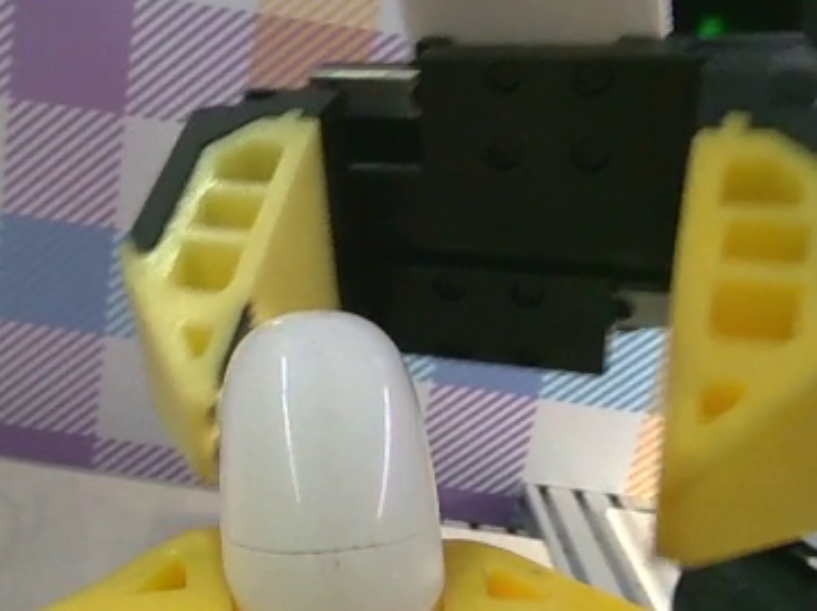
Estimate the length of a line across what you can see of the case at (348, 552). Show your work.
Actual size ~ 1.8 cm
Opposite edges: (222, 562), (439, 545)
Apparent size = sqrt((439 - 222)**2 + (562 - 545)**2) = 218 px
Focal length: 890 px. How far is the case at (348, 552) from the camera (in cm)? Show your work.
Distance = focal length * actual size / apparent size = 890 * 1.8 / 218 = 7.3 cm
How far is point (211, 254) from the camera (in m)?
0.141
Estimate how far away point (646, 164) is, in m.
0.160
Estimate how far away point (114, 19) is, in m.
0.647
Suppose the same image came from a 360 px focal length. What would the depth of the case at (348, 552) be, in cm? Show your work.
Distance = focal length * actual size / apparent size = 360 * 1.8 / 218 = 3.0 cm
